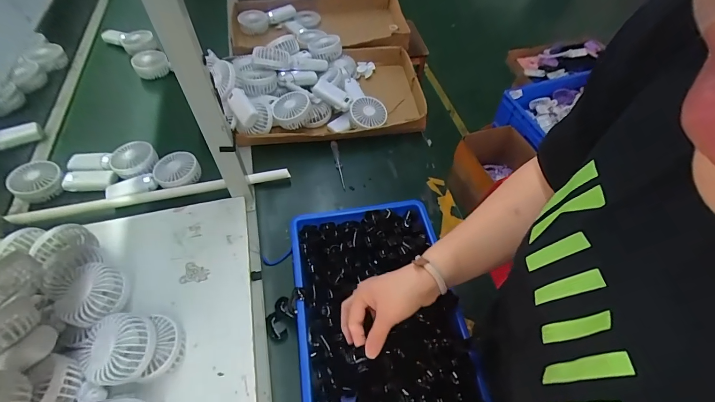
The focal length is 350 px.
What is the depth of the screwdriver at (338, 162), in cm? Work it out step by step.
Edge pixels: (333, 140), (344, 191)
True size across the line of sight ~ 11.7 cm
Size in pixels = sqrt((344 - 333)**2 + (191 - 140)**2) = 52 px
Distance = focal length * true size / size in pixels = 350 * 11.7 / 52 = 78.7 cm
